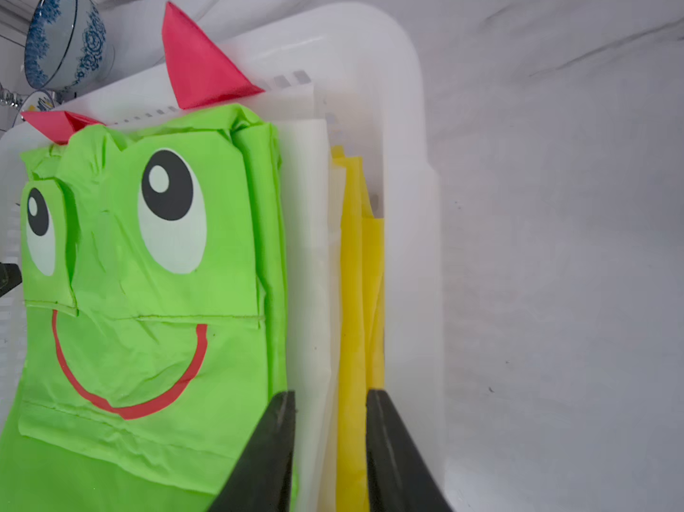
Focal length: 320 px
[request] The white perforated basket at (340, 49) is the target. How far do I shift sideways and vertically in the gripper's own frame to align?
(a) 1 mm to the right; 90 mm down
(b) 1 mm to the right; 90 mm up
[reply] b
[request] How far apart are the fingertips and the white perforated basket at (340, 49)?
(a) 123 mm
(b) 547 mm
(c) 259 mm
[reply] a
